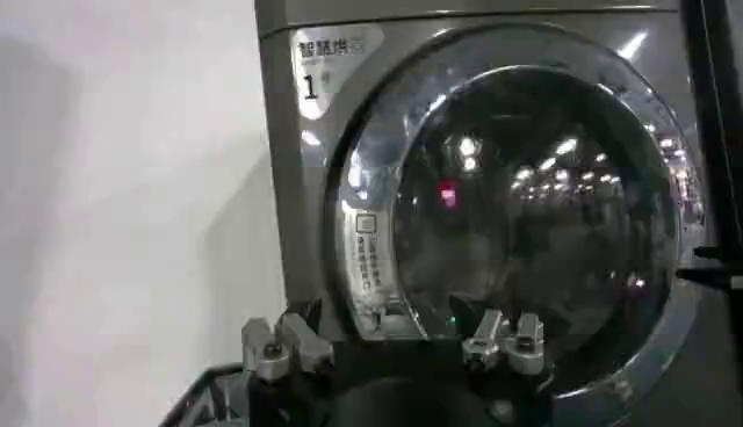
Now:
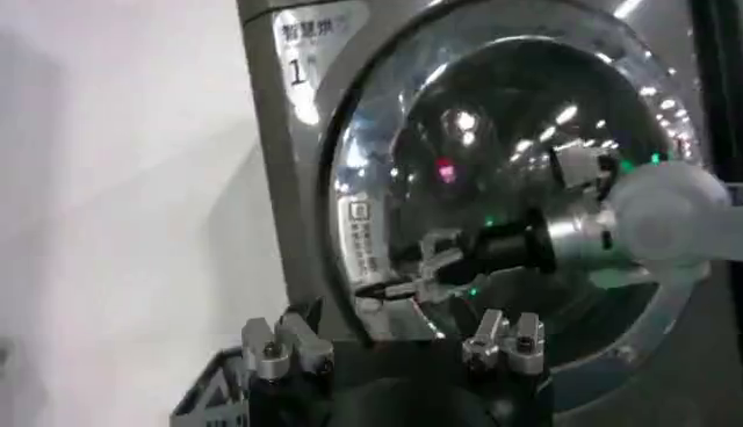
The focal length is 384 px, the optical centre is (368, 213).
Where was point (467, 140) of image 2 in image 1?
[468, 166]
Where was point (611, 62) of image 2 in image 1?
[613, 95]
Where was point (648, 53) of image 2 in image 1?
[649, 91]
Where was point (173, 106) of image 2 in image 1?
[182, 119]
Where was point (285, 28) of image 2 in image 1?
[301, 45]
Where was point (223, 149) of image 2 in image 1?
[227, 163]
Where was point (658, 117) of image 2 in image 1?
[659, 154]
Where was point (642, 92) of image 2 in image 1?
[643, 127]
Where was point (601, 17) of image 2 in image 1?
[605, 53]
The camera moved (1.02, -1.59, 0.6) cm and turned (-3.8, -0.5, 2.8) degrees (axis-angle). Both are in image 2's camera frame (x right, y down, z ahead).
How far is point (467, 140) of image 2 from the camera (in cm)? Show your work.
In image 1: (468, 166)
Lens distortion: small
Corrected for the turn = (468, 166) rotated by (3.8, 0.5, -2.8) degrees = (470, 135)
Shift in y = 135 - 140 = -5 px, too small to triangulate
Depth by eye: about 55.5 cm
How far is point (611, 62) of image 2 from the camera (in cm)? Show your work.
In image 1: (613, 95)
Lens distortion: small
Corrected for the turn = (613, 95) rotated by (3.8, 0.5, -2.8) degrees = (617, 53)
Shift in y = 53 - 62 = -9 px, too small to triangulate
Depth by eye: about 51.4 cm
